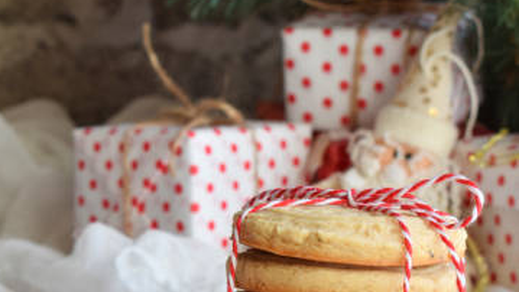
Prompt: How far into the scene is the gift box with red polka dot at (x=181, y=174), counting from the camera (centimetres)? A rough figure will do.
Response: The distance between the lens and the gift box with red polka dot at (x=181, y=174) is 57 centimetres.

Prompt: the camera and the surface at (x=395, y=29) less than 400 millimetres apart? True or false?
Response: False.

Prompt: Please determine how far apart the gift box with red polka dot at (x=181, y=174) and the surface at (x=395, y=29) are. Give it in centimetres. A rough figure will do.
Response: The gift box with red polka dot at (x=181, y=174) and the surface at (x=395, y=29) sit about 11 centimetres from each other.

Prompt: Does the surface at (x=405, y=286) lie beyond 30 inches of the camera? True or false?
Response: False.

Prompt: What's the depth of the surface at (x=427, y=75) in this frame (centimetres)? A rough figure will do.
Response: The z-distance from the camera to the surface at (x=427, y=75) is 57 centimetres.

